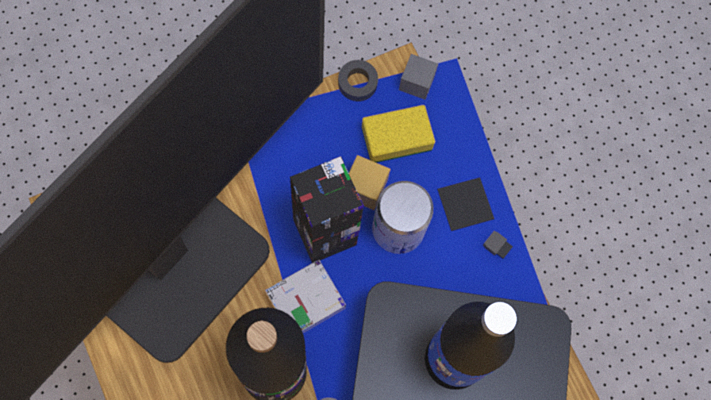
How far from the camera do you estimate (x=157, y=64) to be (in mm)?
2219

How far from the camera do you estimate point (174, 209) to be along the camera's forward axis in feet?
3.543

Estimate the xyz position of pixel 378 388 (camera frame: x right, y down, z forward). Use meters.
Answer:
(0.029, 0.234, 1.151)

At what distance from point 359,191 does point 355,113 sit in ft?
0.479

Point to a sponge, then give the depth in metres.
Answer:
[397, 134], 1.315 metres

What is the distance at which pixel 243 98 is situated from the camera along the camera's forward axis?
1.020m

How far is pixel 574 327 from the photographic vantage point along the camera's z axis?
81.68 inches

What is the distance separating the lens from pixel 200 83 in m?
0.893

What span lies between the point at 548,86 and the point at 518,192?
286 mm

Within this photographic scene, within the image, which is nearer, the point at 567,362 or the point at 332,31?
the point at 567,362

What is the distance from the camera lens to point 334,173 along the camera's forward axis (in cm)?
112.5

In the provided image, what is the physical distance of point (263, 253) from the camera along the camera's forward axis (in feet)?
4.207

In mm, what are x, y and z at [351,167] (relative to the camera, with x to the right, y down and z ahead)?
(-6, -47, 1334)

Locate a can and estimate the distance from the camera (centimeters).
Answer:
[401,217], 120.1 centimeters

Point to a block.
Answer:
[418,76]

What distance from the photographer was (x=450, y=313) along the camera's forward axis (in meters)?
1.183

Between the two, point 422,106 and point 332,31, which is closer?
point 422,106

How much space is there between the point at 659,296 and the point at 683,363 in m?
0.155

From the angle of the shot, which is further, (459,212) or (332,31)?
(332,31)

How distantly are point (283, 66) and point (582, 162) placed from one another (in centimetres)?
129.0
